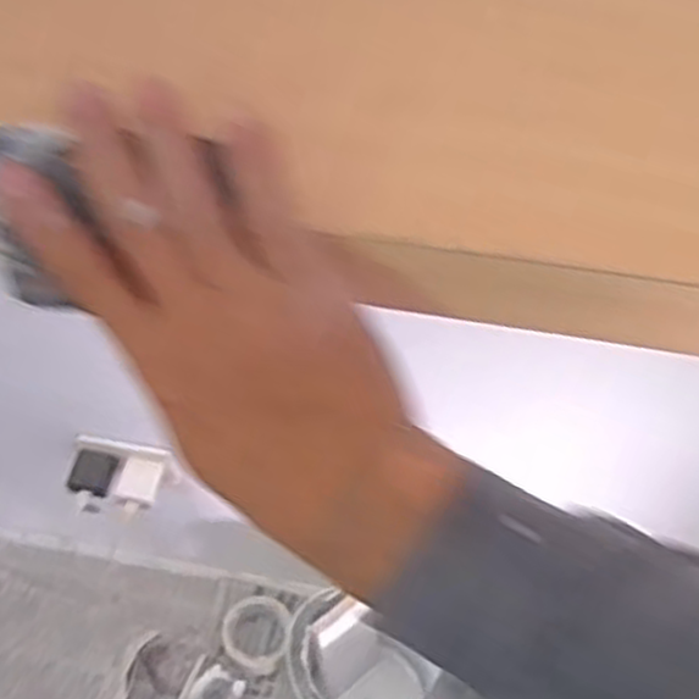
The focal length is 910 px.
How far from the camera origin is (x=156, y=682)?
4.177 ft

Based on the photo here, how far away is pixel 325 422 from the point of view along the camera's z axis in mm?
305

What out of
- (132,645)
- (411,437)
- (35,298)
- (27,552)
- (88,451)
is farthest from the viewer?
(27,552)

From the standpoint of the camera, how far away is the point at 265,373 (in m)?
0.30

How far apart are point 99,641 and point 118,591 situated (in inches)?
3.15

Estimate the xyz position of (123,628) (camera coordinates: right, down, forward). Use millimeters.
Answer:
(-328, 405, 1303)

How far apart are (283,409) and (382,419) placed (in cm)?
3.4

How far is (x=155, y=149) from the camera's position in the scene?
32.1 centimetres

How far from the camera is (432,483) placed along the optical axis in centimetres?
30.5

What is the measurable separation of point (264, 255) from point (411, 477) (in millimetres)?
90

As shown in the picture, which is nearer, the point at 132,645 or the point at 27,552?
the point at 132,645

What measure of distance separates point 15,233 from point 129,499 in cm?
82.2

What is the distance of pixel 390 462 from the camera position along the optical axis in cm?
30.5

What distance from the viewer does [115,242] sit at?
31.7 cm

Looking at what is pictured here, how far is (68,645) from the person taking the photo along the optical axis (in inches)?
50.49

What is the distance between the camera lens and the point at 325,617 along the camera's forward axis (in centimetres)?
112.4

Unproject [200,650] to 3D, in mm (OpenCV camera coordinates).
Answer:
(-215, 434, 1294)

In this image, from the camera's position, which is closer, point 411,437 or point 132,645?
point 411,437

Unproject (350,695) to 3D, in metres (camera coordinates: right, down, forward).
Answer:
(0.002, 0.496, 1.286)

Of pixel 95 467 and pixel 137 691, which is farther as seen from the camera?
pixel 137 691

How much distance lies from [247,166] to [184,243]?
3.4 centimetres

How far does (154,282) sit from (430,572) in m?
0.14

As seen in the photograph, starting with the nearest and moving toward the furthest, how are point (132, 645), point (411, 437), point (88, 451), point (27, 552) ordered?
point (411, 437) → point (88, 451) → point (132, 645) → point (27, 552)
